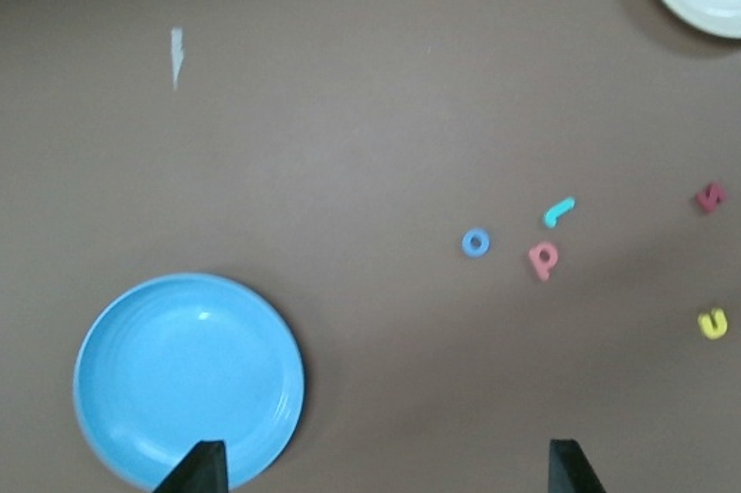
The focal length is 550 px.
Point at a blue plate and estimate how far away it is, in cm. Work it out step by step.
Pixel: (189, 359)
Edge pixels: (73, 384), (303, 377)
Apparent span = √((303 - 73)² + (384 - 377)²) = 230 px
Actual span ≈ 19.7 cm
Distance from the camera = focal length · actual span / apparent span = 550 · 19.7 / 230 = 47.1 cm
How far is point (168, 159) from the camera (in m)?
0.49
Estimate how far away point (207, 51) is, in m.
0.49
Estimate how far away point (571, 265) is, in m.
0.52
